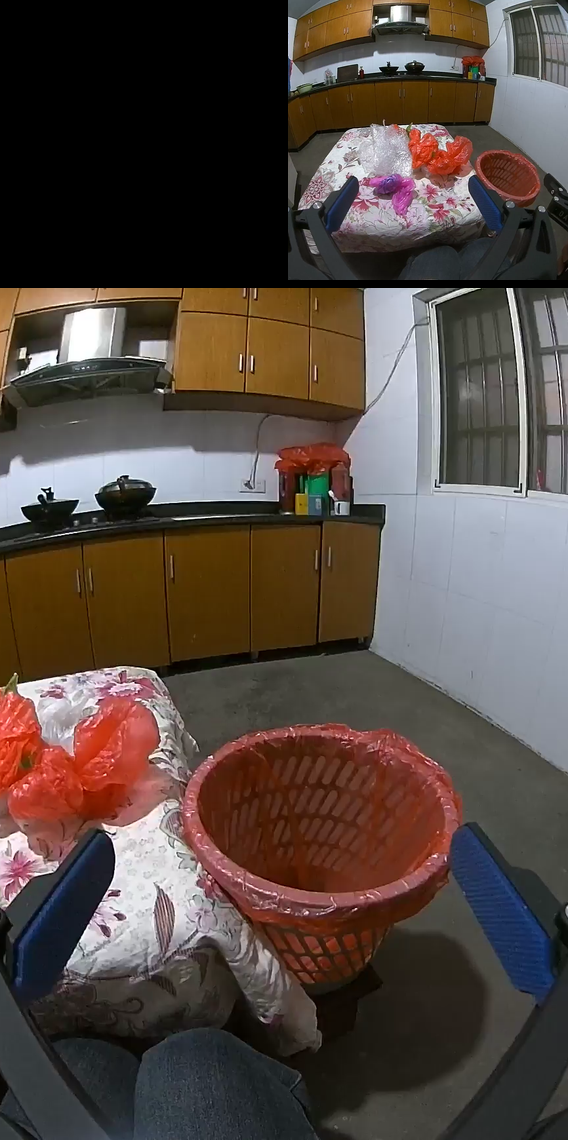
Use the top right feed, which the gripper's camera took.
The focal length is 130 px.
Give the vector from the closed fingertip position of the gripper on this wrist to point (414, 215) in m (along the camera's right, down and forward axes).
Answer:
(-0.013, 0.134, 0.134)

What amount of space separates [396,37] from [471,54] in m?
1.456

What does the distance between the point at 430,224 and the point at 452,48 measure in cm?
262.7

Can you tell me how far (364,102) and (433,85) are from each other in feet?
3.295

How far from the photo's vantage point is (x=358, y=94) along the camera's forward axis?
157.5 centimetres

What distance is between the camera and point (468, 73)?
210.0 cm

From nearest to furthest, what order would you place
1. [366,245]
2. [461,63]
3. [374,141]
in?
[366,245] → [374,141] → [461,63]

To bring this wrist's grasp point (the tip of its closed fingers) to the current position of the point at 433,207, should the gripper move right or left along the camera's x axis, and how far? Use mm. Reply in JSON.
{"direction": "right", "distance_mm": 31}

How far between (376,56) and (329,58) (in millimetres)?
968

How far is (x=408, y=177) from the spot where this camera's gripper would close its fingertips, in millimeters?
231

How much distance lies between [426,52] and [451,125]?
1.366 meters

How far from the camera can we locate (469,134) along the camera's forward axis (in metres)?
1.867

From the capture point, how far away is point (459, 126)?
2.132 metres

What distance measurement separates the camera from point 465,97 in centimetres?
193.2

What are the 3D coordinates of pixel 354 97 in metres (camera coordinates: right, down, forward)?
(-1.019, -0.607, 1.576)

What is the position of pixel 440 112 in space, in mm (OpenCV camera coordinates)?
(184, -415, 1962)

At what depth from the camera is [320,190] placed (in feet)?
0.883

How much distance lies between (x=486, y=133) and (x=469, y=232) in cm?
187.2

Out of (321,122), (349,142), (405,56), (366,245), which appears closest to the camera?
(366,245)

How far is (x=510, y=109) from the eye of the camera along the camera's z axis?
1.672m

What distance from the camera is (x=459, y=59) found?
2.134 meters

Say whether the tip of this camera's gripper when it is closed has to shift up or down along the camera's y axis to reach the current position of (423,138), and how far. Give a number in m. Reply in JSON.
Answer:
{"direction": "up", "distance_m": 0.040}

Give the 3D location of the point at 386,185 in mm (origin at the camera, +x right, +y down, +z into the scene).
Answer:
(-96, 107, 286)

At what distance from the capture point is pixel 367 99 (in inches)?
64.69

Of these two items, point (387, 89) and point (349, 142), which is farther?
point (387, 89)

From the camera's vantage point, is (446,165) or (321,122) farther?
(321,122)

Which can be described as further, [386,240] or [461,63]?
[461,63]
